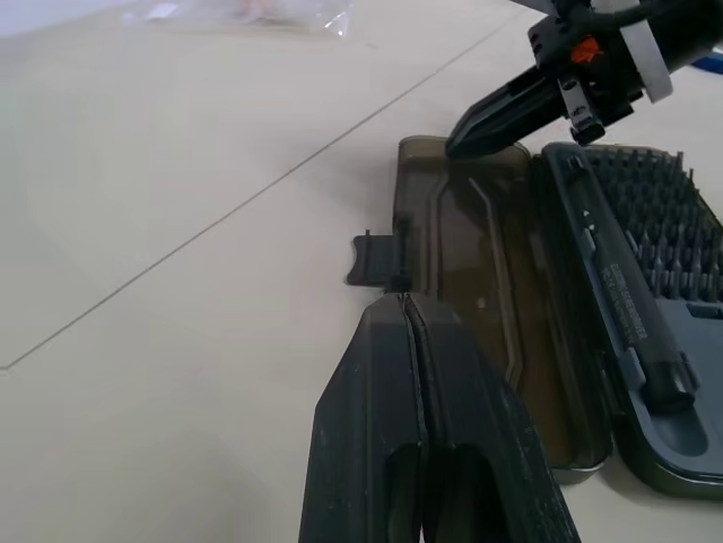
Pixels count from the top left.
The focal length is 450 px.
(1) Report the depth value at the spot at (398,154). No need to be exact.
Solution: approx. 290 mm
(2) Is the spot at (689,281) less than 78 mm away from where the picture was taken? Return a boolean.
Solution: false
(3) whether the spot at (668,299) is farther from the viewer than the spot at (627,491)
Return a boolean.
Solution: true
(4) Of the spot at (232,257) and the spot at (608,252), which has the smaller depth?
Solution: the spot at (608,252)
